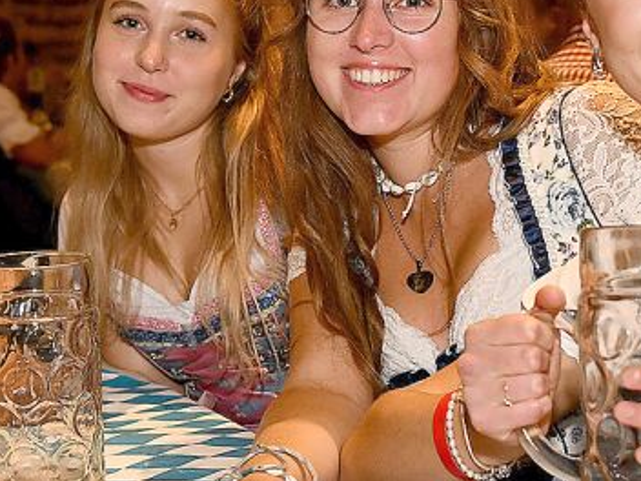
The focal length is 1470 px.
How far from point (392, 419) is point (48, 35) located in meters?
10.5

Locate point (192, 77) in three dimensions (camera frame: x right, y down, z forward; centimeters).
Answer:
(-22, -28, 257)

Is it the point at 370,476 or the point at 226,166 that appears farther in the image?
the point at 226,166

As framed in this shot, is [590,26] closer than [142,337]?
Yes

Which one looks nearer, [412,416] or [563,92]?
[412,416]

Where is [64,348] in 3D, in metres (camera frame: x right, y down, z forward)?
(-0.28, 0.12, 1.58)

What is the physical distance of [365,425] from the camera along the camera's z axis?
1670 millimetres

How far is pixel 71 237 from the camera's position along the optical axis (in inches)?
108

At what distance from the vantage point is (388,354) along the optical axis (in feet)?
6.79

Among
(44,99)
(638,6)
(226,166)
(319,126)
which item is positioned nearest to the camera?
(638,6)

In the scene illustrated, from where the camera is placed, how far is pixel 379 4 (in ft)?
6.80

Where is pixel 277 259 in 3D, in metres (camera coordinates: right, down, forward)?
(-0.07, 0.03, 2.50)

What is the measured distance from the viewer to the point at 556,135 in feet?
6.82

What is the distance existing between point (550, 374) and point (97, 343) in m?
0.62

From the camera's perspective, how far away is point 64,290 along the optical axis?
1.57 meters

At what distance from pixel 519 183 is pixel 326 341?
13.8 inches

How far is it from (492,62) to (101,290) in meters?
0.87

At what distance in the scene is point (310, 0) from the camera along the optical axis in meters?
2.12

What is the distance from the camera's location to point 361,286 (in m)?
2.11

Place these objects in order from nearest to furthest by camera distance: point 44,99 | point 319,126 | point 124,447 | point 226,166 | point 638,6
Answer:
point 638,6, point 124,447, point 319,126, point 226,166, point 44,99

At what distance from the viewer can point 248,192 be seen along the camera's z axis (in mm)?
2585

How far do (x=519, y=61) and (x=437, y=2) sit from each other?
180 millimetres

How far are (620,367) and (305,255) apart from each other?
3.78 feet
